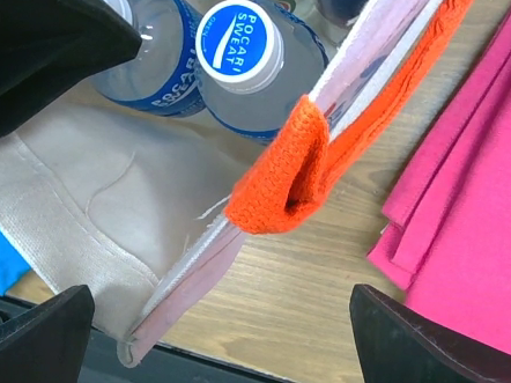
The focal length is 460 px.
> To reach the blue-capped plastic bottle at (156, 83) in this image, which way should the bag at (123, 203) go vertically?
up
> In the direction the gripper is pointing, would moving 8 in leave the fingertips short of the blue-capped plastic bottle at (156, 83)?
no
> Which way do you shift the gripper sideways to widen the gap between it and the blue-capped plastic bottle at (156, 83)?
right
> Which way — left or right — should the gripper slide to avoid the bag at (123, 203)?
right
